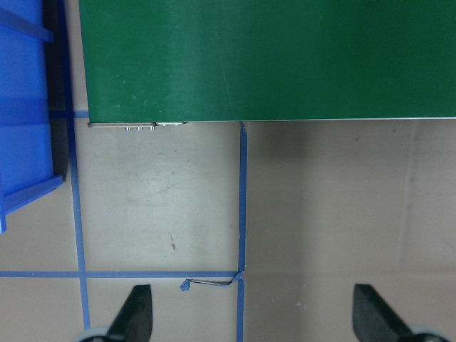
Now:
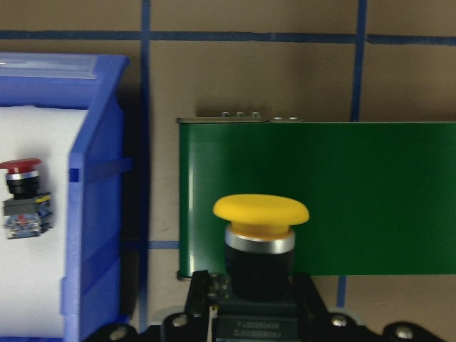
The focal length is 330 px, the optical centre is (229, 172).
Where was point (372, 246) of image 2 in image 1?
[249, 94]
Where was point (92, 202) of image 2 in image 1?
[3, 48]
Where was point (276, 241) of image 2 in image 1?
moved
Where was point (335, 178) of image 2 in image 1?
[215, 34]
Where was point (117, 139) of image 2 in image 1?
[35, 10]
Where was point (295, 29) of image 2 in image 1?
out of view
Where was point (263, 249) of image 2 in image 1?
moved
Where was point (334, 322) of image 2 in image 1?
on the gripper
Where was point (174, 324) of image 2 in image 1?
on the gripper
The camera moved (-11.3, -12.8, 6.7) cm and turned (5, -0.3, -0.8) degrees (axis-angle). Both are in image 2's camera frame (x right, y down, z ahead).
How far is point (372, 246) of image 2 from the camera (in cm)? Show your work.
Match in image 1: (249, 94)
Lens distortion: small
Corrected for the turn = (249, 94) rotated by (-5, 0.3, 0.8) degrees = (251, 124)
Parallax in y = 124 - 246 = -122 px
Pixels from centre = 124 - 172 = -48 px
Depth = (focal length * move down - pixels from centre * move ahead) / parallax = (330 * (-12.8) - (-48) * 6.7) / (-122) = (-4224 - (-321.6)) / (-122) = -3902.4 / (-122) = 32.0 cm
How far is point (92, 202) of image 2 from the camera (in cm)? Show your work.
Match in image 1: (3, 48)
Lens distortion: small
Corrected for the turn = (3, 48) rotated by (-5, 0.3, 0.8) degrees = (13, 77)
Parallax in y = 77 - 202 = -125 px
Pixels from centre = 77 - 172 = -95 px
Depth = (focal length * move down - pixels from centre * move ahead) / parallax = (330 * (-12.8) - (-95) * 6.7) / (-125) = (-4224 - (-636.5)) / (-125) = -3587.5 / (-125) = 28.7 cm
